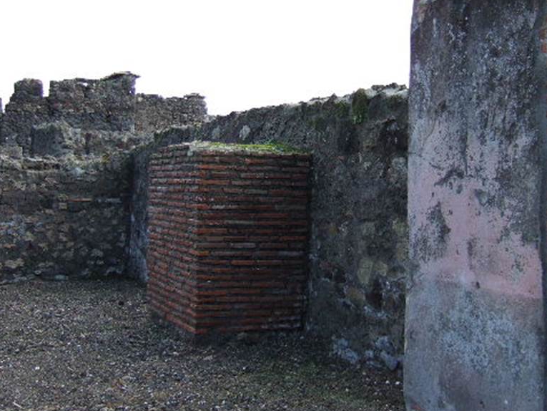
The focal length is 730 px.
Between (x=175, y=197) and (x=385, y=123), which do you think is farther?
(x=175, y=197)

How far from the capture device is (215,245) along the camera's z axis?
215 inches

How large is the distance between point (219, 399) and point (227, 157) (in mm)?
1864

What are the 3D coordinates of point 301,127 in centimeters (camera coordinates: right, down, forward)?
(23, -63, 593)

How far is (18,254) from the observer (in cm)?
883

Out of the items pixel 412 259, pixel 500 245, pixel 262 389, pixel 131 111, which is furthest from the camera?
pixel 131 111

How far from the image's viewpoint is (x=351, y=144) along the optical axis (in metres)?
5.17

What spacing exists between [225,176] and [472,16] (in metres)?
2.80

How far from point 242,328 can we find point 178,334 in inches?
23.6

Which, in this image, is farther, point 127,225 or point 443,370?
point 127,225

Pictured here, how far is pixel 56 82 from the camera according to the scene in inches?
530

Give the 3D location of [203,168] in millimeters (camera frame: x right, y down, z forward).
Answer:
(-524, -277, 5485)

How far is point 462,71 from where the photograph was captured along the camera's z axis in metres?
3.10

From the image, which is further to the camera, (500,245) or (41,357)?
(41,357)

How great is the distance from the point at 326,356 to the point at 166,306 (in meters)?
1.50

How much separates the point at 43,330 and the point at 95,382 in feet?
5.59

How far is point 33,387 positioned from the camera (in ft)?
16.0

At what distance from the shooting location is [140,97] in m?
14.3

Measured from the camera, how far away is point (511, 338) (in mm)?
2863

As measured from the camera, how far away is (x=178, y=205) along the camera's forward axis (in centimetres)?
585

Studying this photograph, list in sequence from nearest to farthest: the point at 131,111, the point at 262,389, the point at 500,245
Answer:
the point at 500,245, the point at 262,389, the point at 131,111

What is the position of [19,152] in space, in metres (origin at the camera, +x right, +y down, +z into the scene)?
(-4.08, -0.85, 11.90)

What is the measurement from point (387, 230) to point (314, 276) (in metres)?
1.01
